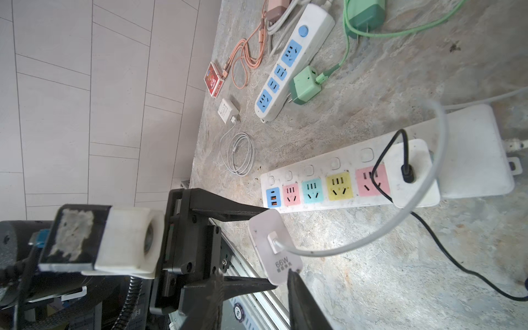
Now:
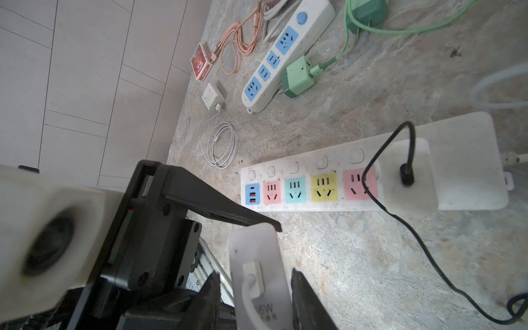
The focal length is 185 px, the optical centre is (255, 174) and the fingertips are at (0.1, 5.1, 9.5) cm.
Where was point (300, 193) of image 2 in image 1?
[318, 193]
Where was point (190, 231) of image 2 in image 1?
[213, 233]
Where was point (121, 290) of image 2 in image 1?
[177, 277]
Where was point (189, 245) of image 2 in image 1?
[214, 243]
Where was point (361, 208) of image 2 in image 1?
[375, 203]
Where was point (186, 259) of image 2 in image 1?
[214, 253]
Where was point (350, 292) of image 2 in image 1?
[374, 281]
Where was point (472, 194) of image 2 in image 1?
[478, 182]
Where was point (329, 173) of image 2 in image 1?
[342, 172]
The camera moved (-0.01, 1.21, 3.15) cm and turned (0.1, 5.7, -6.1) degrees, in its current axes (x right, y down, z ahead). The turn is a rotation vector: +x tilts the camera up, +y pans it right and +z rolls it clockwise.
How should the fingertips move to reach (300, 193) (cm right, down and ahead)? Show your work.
Match in image 1: (318, 193)
Lens distortion: small
Corrected for the turn = (318, 193) rotated by (-0.1, -5.7, 6.1) degrees = (296, 198)
Parallax in y = 198 - 193 = 5 px, too small to triangulate
Depth by eye: about 27.0 cm
Right of the camera: about 6.6 cm
Down from the camera: about 2.5 cm
Offset = (right, down, depth) - fingertips = (6.6, 2.5, 27.0) - (0.1, 5.1, 9.5) = (6.5, -2.6, 17.5) cm
Between the fingers? no
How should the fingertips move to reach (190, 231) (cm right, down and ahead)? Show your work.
Match in image 1: (213, 233)
Lens distortion: small
Corrected for the turn = (213, 233) rotated by (-0.1, -5.7, 6.1) degrees = (187, 229)
Parallax in x = 187 - 190 = -3 px, too small to triangulate
Depth by eye: about 16.9 cm
Right of the camera: about -5.9 cm
Down from the camera: about 4.8 cm
Offset = (right, down, depth) - fingertips = (-5.9, 4.8, 16.9) - (0.1, 5.1, 9.5) = (-6.0, -0.3, 7.4) cm
Between the fingers? no
